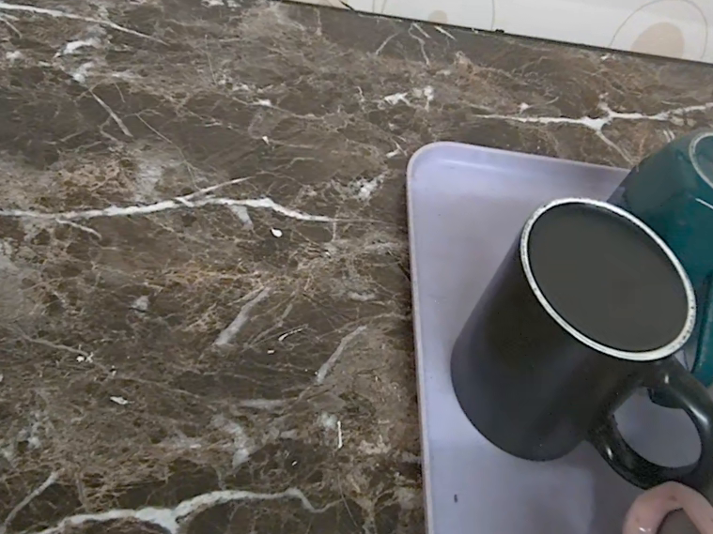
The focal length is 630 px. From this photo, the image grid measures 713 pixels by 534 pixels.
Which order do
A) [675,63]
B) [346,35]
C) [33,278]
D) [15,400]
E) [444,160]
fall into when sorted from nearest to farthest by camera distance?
1. [15,400]
2. [33,278]
3. [444,160]
4. [346,35]
5. [675,63]

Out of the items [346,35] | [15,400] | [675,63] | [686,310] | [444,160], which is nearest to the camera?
[686,310]

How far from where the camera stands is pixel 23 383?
298 mm

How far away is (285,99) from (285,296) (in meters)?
0.15

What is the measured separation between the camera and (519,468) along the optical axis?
1.023 feet

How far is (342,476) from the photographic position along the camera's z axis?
298 millimetres

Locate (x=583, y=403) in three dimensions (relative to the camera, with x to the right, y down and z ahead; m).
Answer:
(0.099, 0.055, 0.269)

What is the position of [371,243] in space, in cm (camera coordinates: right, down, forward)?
(1.0, -1.3, 37.7)

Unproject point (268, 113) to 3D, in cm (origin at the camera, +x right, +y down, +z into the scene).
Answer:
(-5.8, -9.7, 42.5)

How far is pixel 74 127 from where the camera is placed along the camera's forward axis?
38.7cm

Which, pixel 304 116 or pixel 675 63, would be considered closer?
pixel 304 116

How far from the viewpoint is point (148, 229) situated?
0.35m

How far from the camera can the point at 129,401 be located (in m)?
0.30

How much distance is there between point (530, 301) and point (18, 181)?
283 millimetres

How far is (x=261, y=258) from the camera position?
0.36 m

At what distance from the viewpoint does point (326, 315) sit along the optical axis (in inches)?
13.56

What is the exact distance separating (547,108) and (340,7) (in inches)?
7.25

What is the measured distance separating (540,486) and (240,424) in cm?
14.8

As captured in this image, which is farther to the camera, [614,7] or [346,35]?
[614,7]

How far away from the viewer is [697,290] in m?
0.30

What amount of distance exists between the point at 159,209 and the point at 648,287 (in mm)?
260

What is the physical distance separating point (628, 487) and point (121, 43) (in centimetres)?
40.6

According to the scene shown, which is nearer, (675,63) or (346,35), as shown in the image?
(346,35)
